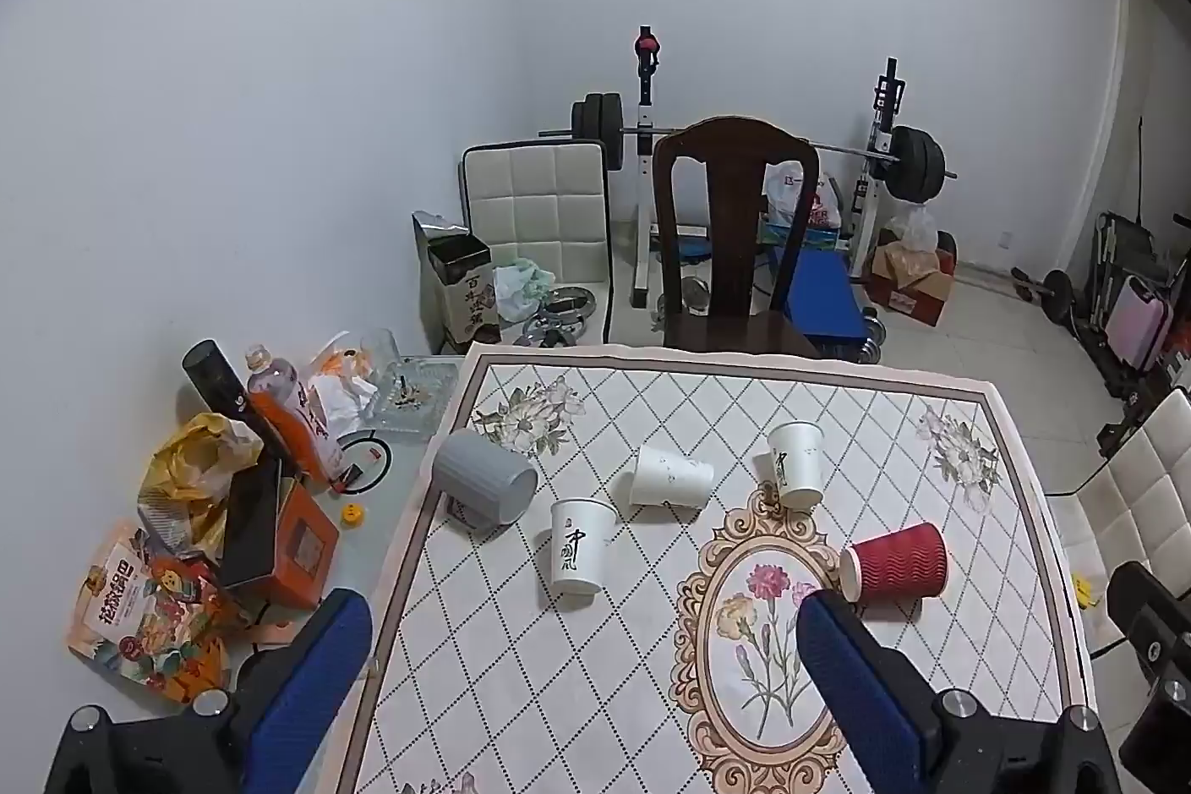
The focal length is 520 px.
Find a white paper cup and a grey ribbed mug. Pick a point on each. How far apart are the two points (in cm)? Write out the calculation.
White paper cup: pixel (583, 525), depth ≈ 53.5 cm
Grey ribbed mug: pixel (489, 479), depth ≈ 56.8 cm
Offset in the image plane ≈ 11.3 cm
Depth offset = 56.8 - 53.5 = 3.3 cm
Distance = √(offset in the image plane² + depth offset²) = √(11.3² + 3.3²) = 11.8 cm
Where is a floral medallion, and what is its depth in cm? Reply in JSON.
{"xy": [767, 739], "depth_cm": 42.8}
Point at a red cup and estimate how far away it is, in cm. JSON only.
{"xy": [903, 563], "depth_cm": 46.0}
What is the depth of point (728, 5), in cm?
147.6
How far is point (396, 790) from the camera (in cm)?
41.6
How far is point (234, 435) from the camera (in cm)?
52.1
